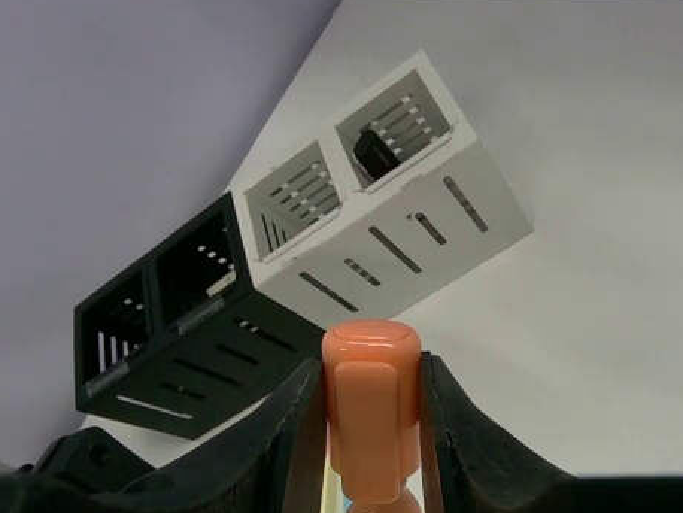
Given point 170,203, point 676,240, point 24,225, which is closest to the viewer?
point 676,240

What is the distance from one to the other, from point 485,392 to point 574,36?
340 mm

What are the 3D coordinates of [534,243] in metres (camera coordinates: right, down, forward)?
(0.155, -0.010, 0.462)

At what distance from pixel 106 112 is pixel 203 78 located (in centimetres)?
11.8

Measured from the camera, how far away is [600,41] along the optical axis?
0.517 meters

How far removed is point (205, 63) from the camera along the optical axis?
0.696m

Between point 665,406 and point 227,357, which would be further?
point 227,357

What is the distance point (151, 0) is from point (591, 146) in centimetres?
46.4

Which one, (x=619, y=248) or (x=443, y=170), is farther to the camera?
(x=619, y=248)

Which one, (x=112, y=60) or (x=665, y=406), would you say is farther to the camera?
(x=112, y=60)

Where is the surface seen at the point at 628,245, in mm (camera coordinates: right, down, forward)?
(212, -9, 418)

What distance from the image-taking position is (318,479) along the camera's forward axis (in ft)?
0.390

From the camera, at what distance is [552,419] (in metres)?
0.392

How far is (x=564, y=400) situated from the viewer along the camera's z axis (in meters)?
0.393

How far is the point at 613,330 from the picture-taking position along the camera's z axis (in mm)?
396

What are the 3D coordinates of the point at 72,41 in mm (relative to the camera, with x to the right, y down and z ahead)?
(-256, -205, 599)

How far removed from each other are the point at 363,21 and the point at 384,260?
0.403 meters

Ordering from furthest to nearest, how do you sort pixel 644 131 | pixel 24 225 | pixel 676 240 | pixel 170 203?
pixel 170 203 > pixel 24 225 > pixel 644 131 > pixel 676 240

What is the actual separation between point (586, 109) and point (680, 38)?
93mm

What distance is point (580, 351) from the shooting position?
402 millimetres

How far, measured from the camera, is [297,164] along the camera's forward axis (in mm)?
473

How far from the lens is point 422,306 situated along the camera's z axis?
494 mm

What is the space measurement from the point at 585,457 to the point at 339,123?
0.970 ft
